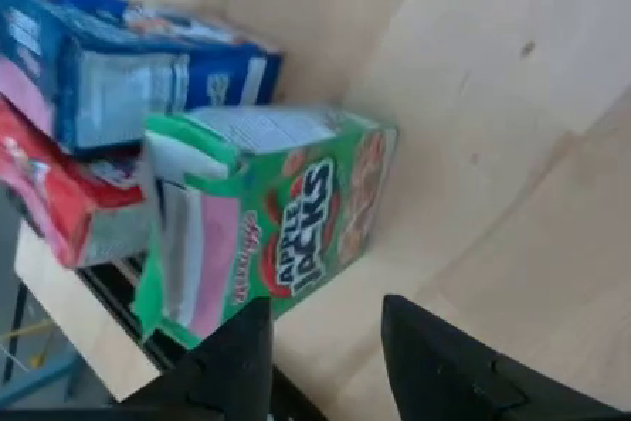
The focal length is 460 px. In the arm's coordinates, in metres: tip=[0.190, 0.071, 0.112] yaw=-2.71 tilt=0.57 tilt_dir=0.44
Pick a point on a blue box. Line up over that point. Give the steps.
Blue box: at (108, 57)
Going straight down, the gripper lands at: (453, 191)
Offset right in the image ≈ -0.105 m
Offset up in the image ≈ 0.058 m
Image right, in the arm's axes = (cos(yaw), sin(yaw)) = (cos(-2.71), sin(-2.71)) = (-0.908, -0.418)
Image up, in the arm's axes = (-sin(yaw), cos(yaw)) = (0.418, -0.908)
Move = offset right × image right + offset up × image up = -0.105 × (-0.908, -0.418) + 0.058 × (0.418, -0.908) = (0.120, -0.009) m
Goal = tip + move = (0.190, 0.071) + (0.120, -0.009) = (0.310, 0.062) m
Distance to move = √(0.120² + (-0.009)²) = 0.120 m
Lined up to begin with (within 0.02 m)? 0.120 ≥ 0.02, so no
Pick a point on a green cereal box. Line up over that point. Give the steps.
Green cereal box: at (265, 204)
Going straight down, the gripper lands at: (453, 191)
Offset right in the image ≈ -0.035 m
Offset up in the image ≈ 0.014 m, ignoring height (the point only appears below the landing spot because of the viewpoint)
Image right, in the arm's axes = (cos(yaw), sin(yaw)) = (cos(-2.71), sin(-2.71)) = (-0.908, -0.418)
Image up, in the arm's axes = (-sin(yaw), cos(yaw)) = (0.418, -0.908)
Move = offset right × image right + offset up × image up = -0.035 × (-0.908, -0.418) + 0.014 × (0.418, -0.908) = (0.038, 0.002) m
Goal = tip + move = (0.190, 0.071) + (0.038, 0.002) = (0.228, 0.073) m
Distance to move = √(0.038² + 0.002²) = 0.038 m
Lined up to begin with (within 0.02 m)? 0.038 ≥ 0.02, so no
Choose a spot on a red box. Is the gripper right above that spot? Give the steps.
Red box: at (57, 192)
Going straight down, the gripper lands at: (453, 191)
Offset right in the image ≈ -0.128 m
Offset up in the image ≈ 0.008 m
Image right, in the arm's axes = (cos(yaw), sin(yaw)) = (cos(-2.71), sin(-2.71)) = (-0.908, -0.418)
Image up, in the arm's axes = (-sin(yaw), cos(yaw)) = (0.418, -0.908)
Move = offset right × image right + offset up × image up = -0.128 × (-0.908, -0.418) + 0.008 × (0.418, -0.908) = (0.120, 0.046) m
Goal = tip + move = (0.190, 0.071) + (0.120, 0.046) = (0.310, 0.117) m
Distance to move = √(0.120² + 0.046²) = 0.129 m
Lined up (within 0.02 m)? 0.129 ≥ 0.02, so no
